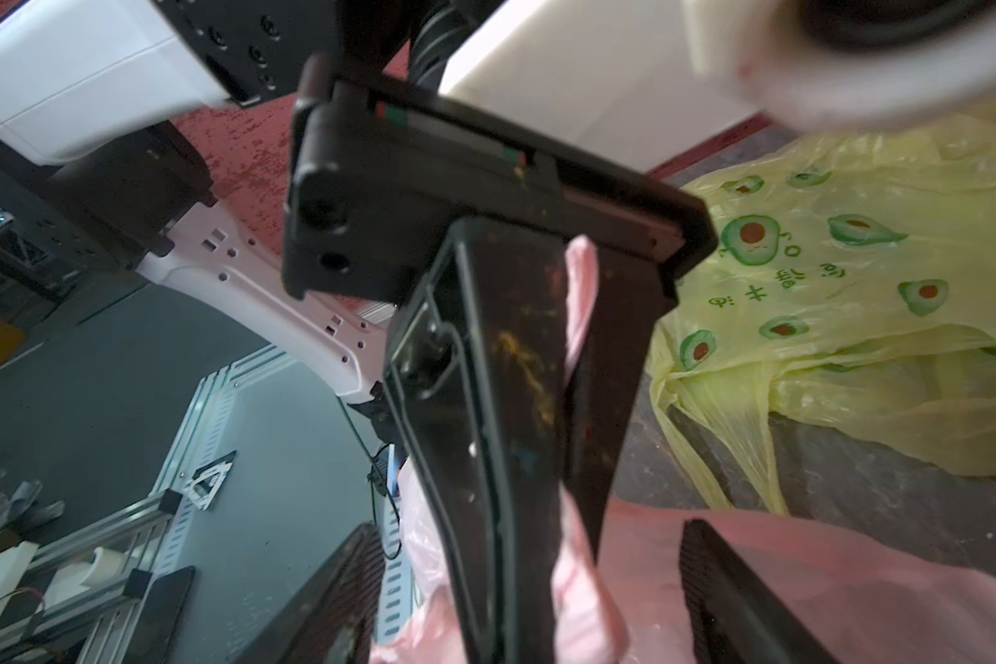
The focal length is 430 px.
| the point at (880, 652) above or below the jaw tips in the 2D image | below |
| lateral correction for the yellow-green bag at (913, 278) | right |
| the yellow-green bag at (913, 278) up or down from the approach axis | down |
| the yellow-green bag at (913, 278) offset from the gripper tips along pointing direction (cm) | 28 |
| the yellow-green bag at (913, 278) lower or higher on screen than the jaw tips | higher |
